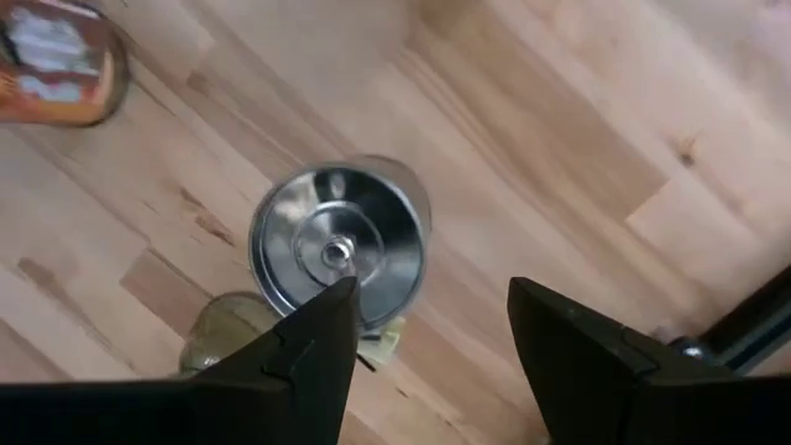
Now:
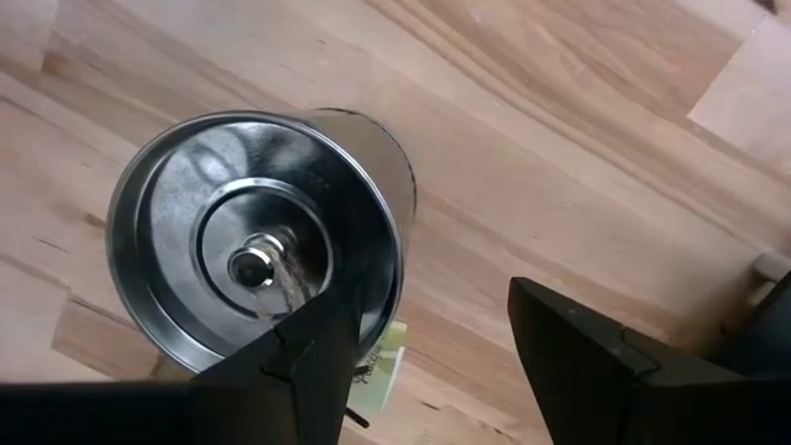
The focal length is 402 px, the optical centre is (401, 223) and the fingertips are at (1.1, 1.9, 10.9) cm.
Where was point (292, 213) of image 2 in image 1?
[361, 227]
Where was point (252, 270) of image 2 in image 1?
[334, 256]
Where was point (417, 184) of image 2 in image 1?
[432, 224]
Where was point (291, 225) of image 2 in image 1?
[356, 235]
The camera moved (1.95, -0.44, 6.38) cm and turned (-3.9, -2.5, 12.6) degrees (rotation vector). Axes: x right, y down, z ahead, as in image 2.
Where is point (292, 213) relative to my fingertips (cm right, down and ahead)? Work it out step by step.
Same point in image 1: (361, 227)
Lens distortion: small
Without the rotation = (361, 227) rotated by (3.9, 2.5, -12.6) degrees = (377, 207)
Shift in x = 377 - 292 = 85 px
Pixels from centre = 377 - 401 = -24 px
Depth = (focal length · move right - pixels from centre · move ahead) / shift = (402 · 1.95 - (-24) · 6.38) / 85 = (783.9 - (-153.12)) / 85 = 937.02 / 85 = 11.0 cm
Right of the camera = (x - centre x) · depth / focal length = (292 - 401) · 11.0 / 402 = -3.0 cm
Down from the camera = (y - centre y) · depth / focal length = (213 - 223) · 11.0 / 402 = -0.3 cm
From the fingertips = (right, down, depth) - fingertips = (-3.0, -0.3, 11.0) - (1.1, 1.9, 10.9) = (-4.1, -2.2, 0.1) cm
Between the fingers? no
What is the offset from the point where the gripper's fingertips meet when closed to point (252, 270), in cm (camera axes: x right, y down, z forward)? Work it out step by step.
Same point in image 1: (334, 256)
Lens distortion: small
Without the rotation = (334, 256) rotated by (3.9, 2.5, -12.6) degrees = (358, 240)
Shift in x = 358 - 252 = 106 px
Pixels from centre = 358 - 401 = -43 px
Depth = (focal length · move right - pixels from centre · move ahead) / shift = (402 · 1.95 - (-43) · 6.38) / 106 = (783.9 - (-274.34)) / 106 = 1058.24 / 106 = 10.0 cm
Right of the camera = (x - centre x) · depth / focal length = (252 - 401) · 10.0 / 402 = -3.7 cm
Down from the camera = (y - centre y) · depth / focal length = (270 - 223) · 10.0 / 402 = 1.2 cm
From the fingertips = (right, down, depth) - fingertips = (-3.7, 1.2, 10.0) - (1.1, 1.9, 10.9) = (-4.8, -0.7, -0.9) cm
Between the fingers? maybe
